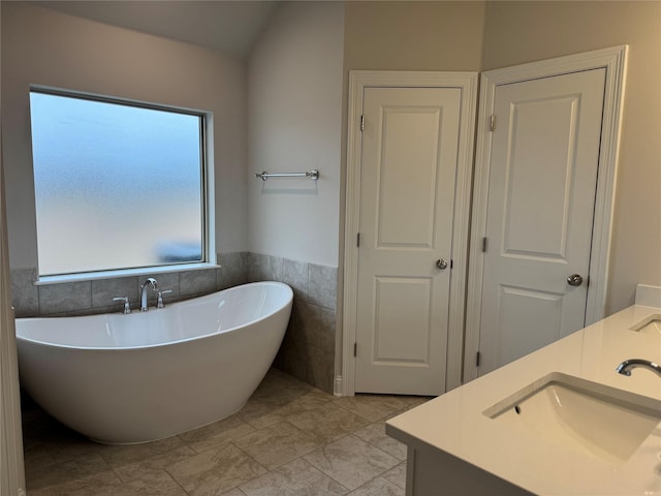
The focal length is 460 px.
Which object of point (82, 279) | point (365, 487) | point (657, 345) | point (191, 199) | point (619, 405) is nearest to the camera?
point (619, 405)

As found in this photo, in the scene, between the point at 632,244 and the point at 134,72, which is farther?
the point at 134,72

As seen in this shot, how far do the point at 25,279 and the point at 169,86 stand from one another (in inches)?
61.0

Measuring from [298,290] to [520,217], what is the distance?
154cm

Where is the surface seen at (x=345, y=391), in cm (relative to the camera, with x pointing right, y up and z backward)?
(10, -96, -308)

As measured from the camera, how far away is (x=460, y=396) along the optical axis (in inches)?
45.1

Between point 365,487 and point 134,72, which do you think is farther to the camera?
point 134,72

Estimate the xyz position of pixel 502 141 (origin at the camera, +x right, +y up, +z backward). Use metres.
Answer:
(1.01, 0.63, -2.70)

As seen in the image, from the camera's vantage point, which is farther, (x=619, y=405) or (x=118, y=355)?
(x=118, y=355)

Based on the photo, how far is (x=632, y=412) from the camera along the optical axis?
1.17 m

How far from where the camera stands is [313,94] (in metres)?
3.05

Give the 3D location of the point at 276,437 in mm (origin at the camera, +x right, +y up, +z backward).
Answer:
(-303, -1059, -2566)

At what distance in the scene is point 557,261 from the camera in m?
2.54

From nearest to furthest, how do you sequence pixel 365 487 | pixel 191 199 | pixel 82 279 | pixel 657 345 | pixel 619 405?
pixel 619 405 → pixel 657 345 → pixel 365 487 → pixel 82 279 → pixel 191 199

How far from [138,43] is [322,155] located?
1406 mm

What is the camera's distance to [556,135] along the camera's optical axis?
2494 millimetres

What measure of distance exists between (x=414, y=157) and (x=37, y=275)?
7.70ft

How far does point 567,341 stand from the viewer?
1.57m

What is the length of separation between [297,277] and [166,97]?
1.54m

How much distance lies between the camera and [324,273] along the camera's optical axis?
306 centimetres

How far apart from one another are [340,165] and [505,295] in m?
1.29

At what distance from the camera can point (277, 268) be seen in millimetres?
3471

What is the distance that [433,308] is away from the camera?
2.96 metres
